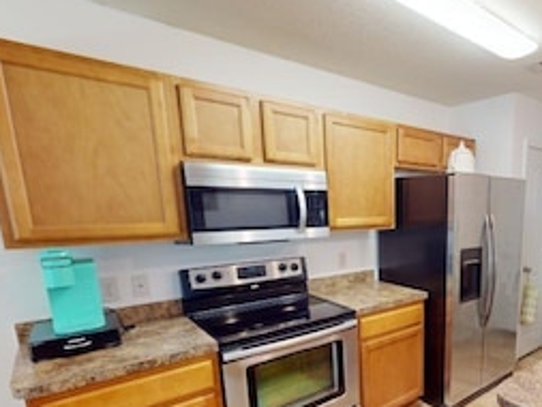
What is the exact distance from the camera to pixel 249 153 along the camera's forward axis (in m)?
2.24

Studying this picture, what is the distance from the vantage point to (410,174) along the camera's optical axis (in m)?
2.86

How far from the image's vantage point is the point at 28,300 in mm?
2177

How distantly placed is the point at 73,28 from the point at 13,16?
7.4 inches

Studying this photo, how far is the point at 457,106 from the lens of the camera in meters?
3.21

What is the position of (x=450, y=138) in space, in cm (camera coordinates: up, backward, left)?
(53, -284, -142)

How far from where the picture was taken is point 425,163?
2731 millimetres

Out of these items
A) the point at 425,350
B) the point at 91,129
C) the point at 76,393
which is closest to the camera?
the point at 76,393

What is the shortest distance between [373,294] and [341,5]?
1.63 meters

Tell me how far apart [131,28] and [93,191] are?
35.6 inches

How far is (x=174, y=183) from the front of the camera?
211 cm

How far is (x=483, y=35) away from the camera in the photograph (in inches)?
70.5

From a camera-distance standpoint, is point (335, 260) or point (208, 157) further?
point (335, 260)

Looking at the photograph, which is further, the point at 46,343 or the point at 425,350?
the point at 425,350

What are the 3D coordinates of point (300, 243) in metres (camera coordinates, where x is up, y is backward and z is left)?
(-0.28, -2.70, -0.26)

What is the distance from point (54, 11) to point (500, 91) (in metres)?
2.59

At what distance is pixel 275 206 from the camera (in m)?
2.23

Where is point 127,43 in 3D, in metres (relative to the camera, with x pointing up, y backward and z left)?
(0.72, -2.42, 0.56)

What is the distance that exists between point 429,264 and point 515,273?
0.74 meters

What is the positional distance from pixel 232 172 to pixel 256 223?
28 cm

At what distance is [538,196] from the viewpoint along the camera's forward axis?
2.84 m

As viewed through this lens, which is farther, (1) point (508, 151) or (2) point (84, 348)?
(1) point (508, 151)

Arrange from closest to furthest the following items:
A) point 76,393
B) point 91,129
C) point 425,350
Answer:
point 76,393 < point 91,129 < point 425,350
